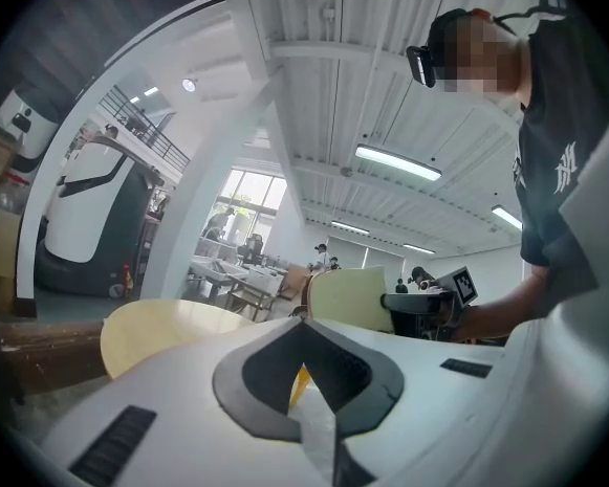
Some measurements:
Which of the spot at (367, 160) and the spot at (262, 206) is at the front, depth-wise? Answer: The spot at (367, 160) sits closer.
Which of the spot at (316, 193) and the spot at (281, 131) is at the front, depth-wise? Answer: The spot at (281, 131) sits closer.
How far back from the lens is the spot at (374, 259)? I need it in m. Answer: Roughly 3.97 m.
Distance of the spot at (342, 203) from the lens? I need it in m. Answer: I'd estimate 3.91 m.
Estimate the real-world distance between the spot at (302, 216) and the spot at (316, 193). I need it in m. Answer: ~0.67 m
the spot at (302, 216) further than 2 m from cam
Return a boolean. Answer: True
